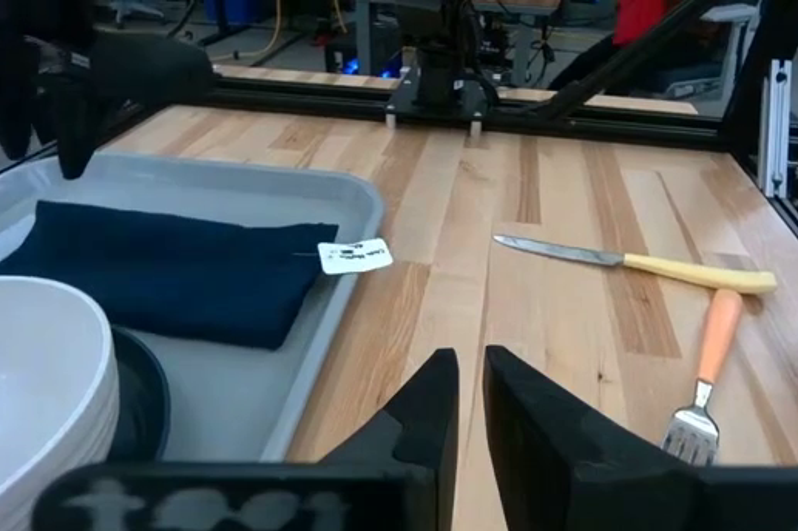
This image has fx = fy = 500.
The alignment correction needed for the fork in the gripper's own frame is 0.133m right and 0.115m down.
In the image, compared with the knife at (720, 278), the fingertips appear lower.
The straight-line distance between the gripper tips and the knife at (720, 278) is 0.348m.
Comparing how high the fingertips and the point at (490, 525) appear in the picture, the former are higher.
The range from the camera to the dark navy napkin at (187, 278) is 0.354m.
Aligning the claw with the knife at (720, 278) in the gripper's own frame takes 0.213m right and 0.072m down.
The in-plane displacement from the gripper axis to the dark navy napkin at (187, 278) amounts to 0.183m left and 0.062m down.
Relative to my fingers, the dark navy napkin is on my left.
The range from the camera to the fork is 0.272m.
